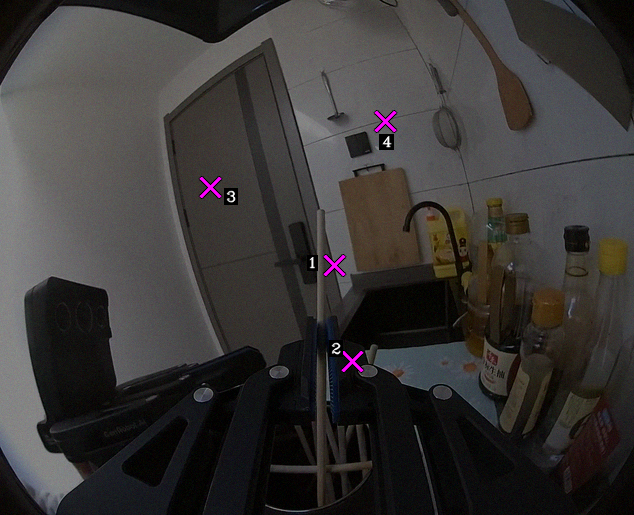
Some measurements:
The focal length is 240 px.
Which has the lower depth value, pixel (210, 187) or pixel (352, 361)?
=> pixel (352, 361)
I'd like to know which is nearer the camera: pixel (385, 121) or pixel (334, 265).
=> Pixel (385, 121) is closer to the camera.
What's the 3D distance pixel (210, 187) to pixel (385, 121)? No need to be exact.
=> 94 centimeters
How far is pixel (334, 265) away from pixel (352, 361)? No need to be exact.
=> Looks like 94 centimeters.
